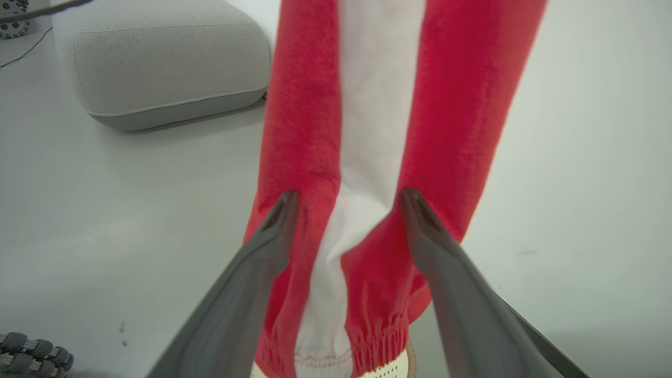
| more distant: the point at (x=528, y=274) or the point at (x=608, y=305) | The point at (x=528, y=274) |
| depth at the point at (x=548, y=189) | 43 centimeters |
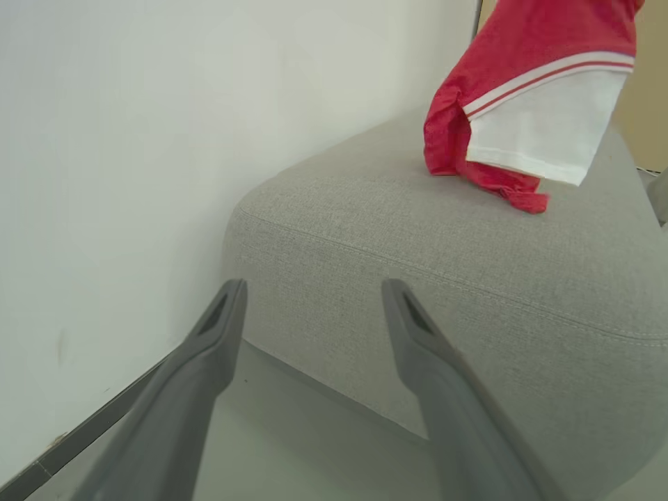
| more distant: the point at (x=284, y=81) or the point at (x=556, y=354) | The point at (x=284, y=81) |
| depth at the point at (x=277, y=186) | 46 centimeters |
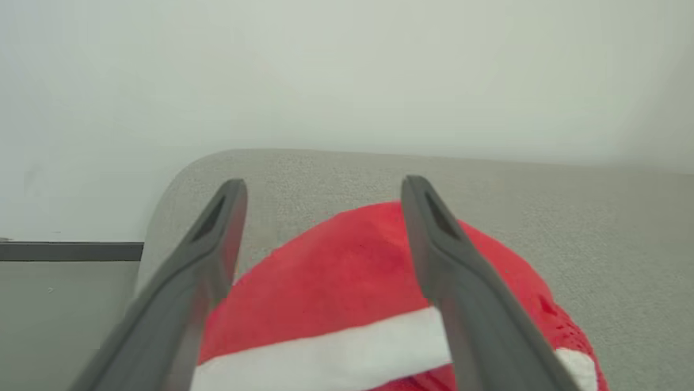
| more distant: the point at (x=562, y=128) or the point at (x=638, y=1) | The point at (x=562, y=128) |
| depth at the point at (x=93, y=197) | 55 centimeters |
